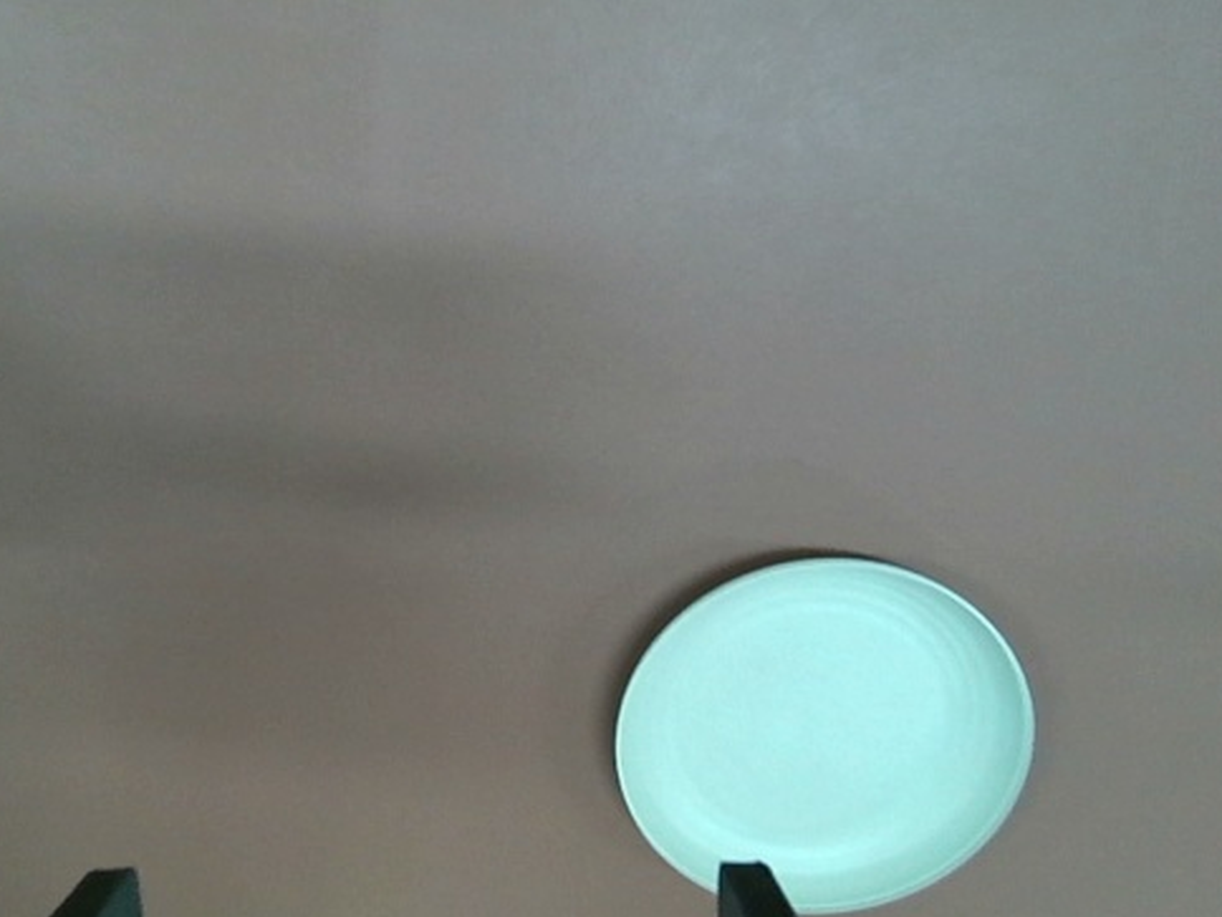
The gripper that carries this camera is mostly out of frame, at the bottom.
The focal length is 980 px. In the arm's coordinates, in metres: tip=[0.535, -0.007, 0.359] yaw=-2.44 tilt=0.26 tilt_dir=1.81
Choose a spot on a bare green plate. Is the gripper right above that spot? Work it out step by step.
Bare green plate: at (829, 733)
Going straight down, the gripper lands at: (547, 406)
Gap right in the picture ≈ 0.158 m
Gap up in the picture ≈ -0.182 m
Picture right, in the arm's axes = (cos(yaw), sin(yaw)) = (cos(-2.44), sin(-2.44)) = (-0.764, -0.645)
Picture up, in the arm's axes = (-sin(yaw), cos(yaw)) = (0.645, -0.764)
Move = gap right × picture right + gap up × picture up = 0.158 × (-0.764, -0.645) + (-0.182) × (0.645, -0.764) = (-0.238, 0.037) m
Goal = tip + move = (0.535, -0.007) + (-0.238, 0.037) = (0.297, 0.030) m
Length of the move = √((-0.238)² + 0.037²) = 0.241 m
Lined up (within 0.02 m)? 0.241 ≥ 0.02, so no
